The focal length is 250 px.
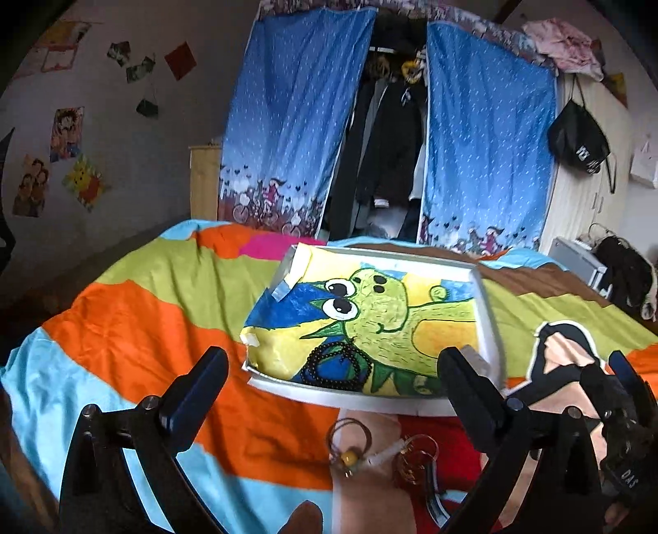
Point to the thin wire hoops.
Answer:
(350, 438)

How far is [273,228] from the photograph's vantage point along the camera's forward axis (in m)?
1.200

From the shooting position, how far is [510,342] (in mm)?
343

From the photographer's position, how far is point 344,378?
306 mm

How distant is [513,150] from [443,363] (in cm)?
119.4

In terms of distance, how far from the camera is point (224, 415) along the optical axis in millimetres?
244

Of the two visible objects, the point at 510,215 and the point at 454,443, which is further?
the point at 510,215

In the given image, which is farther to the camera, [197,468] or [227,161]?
[227,161]

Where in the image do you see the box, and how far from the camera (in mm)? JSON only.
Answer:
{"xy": [370, 401], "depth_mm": 286}

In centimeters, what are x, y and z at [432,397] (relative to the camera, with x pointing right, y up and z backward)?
(12.6, -15.0, -27.1)

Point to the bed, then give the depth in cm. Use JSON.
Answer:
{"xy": [136, 329], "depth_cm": 29.2}

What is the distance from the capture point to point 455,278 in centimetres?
42.6

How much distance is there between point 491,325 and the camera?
0.336 m

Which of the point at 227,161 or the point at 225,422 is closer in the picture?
the point at 225,422

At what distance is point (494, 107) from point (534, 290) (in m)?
0.870

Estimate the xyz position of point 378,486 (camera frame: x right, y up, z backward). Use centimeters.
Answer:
(5.1, -22.0, -19.3)

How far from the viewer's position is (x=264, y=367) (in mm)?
306

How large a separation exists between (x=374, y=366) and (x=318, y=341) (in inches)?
3.37

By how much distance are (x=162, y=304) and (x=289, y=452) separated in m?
0.310

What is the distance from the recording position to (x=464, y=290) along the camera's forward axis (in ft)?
1.348
